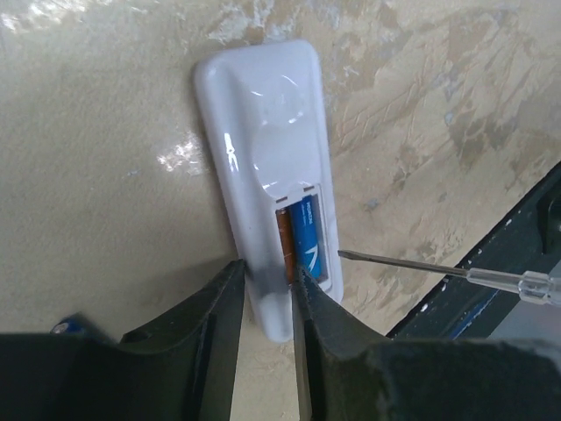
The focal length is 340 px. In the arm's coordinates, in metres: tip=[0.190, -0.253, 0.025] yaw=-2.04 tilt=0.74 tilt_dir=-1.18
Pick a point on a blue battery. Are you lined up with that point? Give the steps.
Blue battery: pixel (307, 241)
Where the gripper would land if it went straight down: (267, 269)
Offset right in the picture ~ 0.016 m
Offset up in the picture ~ 0.012 m
Picture right, in the arm's axes = (cos(yaw), sin(yaw)) = (cos(-2.04), sin(-2.04)) = (-0.452, -0.892)
Picture up, in the arm's axes = (-sin(yaw), cos(yaw)) = (0.892, -0.452)
Move = offset right * picture right + offset up * picture up = 0.016 * (-0.452, -0.892) + 0.012 * (0.892, -0.452) = (0.003, -0.020) m
New position = tip + move = (0.190, -0.253) + (0.003, -0.020) = (0.193, -0.273) m
Length of the move = sqrt(0.003**2 + (-0.020)**2) = 0.02022 m
Lined up (within 0.02 m)? 0.02022 >= 0.02, so no
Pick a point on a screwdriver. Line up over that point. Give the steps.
Screwdriver: pixel (517, 285)
Where the gripper would land if it went straight down: (267, 269)
Offset right in the picture ~ 0.051 m
Offset up in the picture ~ 0.014 m (measured in the arm's xy plane; from this camera angle, the point appears below the landing spot)
Picture right, in the arm's axes = (cos(yaw), sin(yaw)) = (cos(-2.04), sin(-2.04)) = (-0.452, -0.892)
Picture up, in the arm's axes = (-sin(yaw), cos(yaw)) = (0.892, -0.452)
Move = offset right * picture right + offset up * picture up = 0.051 * (-0.452, -0.892) + 0.014 * (0.892, -0.452) = (-0.011, -0.052) m
New position = tip + move = (0.190, -0.253) + (-0.011, -0.052) = (0.179, -0.305) m
Length of the move = sqrt((-0.011)**2 + (-0.052)**2) = 0.053 m
Lined up before the move (within 0.02 m)? 0.053 >= 0.02, so no
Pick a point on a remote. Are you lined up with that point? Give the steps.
Remote: pixel (263, 167)
Where the gripper would land if it went straight down: (267, 269)
Offset right in the picture ~ -0.004 m
Offset up in the picture ~ 0.045 m
Picture right, in the arm's axes = (cos(yaw), sin(yaw)) = (cos(-2.04), sin(-2.04)) = (-0.452, -0.892)
Picture up, in the arm's axes = (-sin(yaw), cos(yaw)) = (0.892, -0.452)
Move = offset right * picture right + offset up * picture up = -0.004 * (-0.452, -0.892) + 0.045 * (0.892, -0.452) = (0.042, -0.017) m
New position = tip + move = (0.190, -0.253) + (0.042, -0.017) = (0.232, -0.270) m
Length of the move = sqrt(0.042**2 + (-0.017)**2) = 0.045 m
Lined up (within 0.02 m)? 0.045 >= 0.02, so no
